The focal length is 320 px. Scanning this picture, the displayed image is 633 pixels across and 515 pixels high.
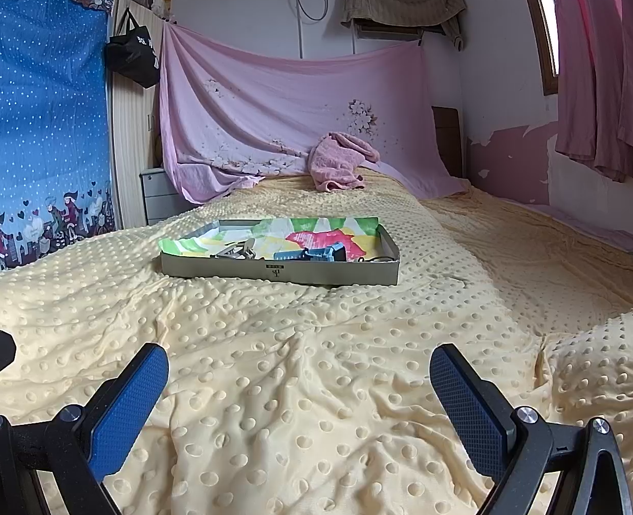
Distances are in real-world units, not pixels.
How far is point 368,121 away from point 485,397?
74.42 inches

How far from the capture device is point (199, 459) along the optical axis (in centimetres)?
15.0

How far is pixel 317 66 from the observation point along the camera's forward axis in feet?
5.547

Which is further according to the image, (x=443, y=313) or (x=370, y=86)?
(x=370, y=86)

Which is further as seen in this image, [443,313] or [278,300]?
[278,300]

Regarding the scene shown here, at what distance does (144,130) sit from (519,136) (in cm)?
194.6

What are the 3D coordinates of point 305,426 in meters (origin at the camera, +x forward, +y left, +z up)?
(0.186, 0.006, -0.111)

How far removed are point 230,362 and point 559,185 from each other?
50.95 inches

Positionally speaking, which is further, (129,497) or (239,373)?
(239,373)

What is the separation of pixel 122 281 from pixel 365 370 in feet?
1.135

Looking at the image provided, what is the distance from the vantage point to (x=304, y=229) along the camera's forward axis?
2.066ft

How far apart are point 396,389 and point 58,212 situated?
1.171 metres

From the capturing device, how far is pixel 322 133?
172.4 centimetres

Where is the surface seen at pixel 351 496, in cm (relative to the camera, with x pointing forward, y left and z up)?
(14.0, -2.2, -13.5)

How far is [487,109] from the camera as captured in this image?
1.423 metres

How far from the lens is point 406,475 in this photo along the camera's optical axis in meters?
0.150

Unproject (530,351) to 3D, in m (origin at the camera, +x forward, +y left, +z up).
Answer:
(0.259, -0.222, -0.096)

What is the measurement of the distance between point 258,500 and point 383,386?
5.16 inches

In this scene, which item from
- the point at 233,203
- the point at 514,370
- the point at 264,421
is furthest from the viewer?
the point at 233,203

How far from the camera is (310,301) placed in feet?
1.188

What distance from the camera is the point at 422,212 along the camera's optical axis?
2.878ft

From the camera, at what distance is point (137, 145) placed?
143.1 cm

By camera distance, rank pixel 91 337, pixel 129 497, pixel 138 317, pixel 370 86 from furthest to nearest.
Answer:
pixel 370 86, pixel 138 317, pixel 91 337, pixel 129 497
